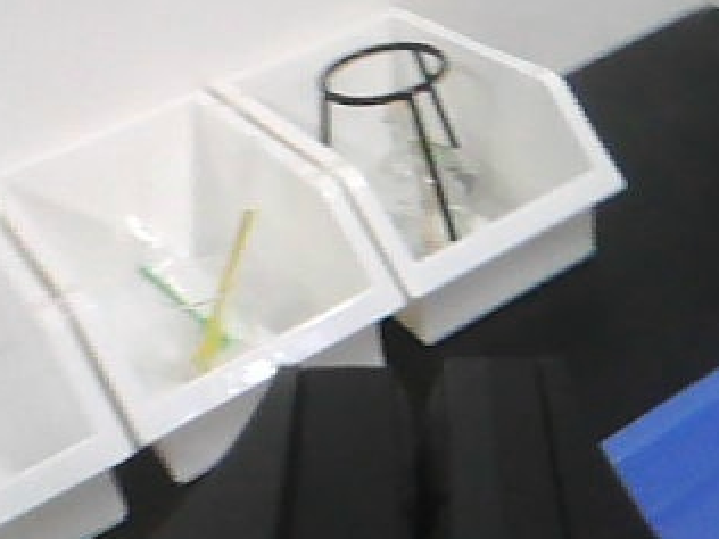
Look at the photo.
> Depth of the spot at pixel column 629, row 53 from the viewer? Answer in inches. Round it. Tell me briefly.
Estimated at 36 inches.
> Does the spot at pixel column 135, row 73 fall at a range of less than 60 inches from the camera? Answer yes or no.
yes
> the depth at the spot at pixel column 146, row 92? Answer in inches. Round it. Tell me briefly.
It's 29 inches away.
